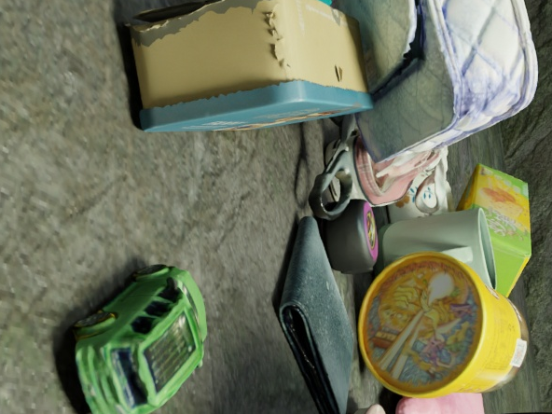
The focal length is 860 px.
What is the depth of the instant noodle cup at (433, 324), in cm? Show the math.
Opposite edges: (357, 324), (526, 325)
Actual size ≈ 14.3 cm
Size in pixels = √((526 - 357)² + (325 - 324)²) = 169 px
Depth = focal length × actual size / size in pixels = 860 × 14.3 / 169 = 72.8 cm
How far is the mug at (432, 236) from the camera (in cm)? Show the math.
Opposite edges: (380, 242), (495, 263)
Actual size ≈ 11.0 cm
Size in pixels = √((495 - 380)² + (263 - 242)²) = 117 px
Depth = focal length × actual size / size in pixels = 860 × 11.0 / 117 = 80.9 cm
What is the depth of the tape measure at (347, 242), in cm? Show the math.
Opposite edges: (353, 199), (353, 274)
Actual size ≈ 5.8 cm
Size in pixels = 274 - 199 = 75 px
Depth = focal length × actual size / size in pixels = 860 × 5.8 / 75 = 66.5 cm
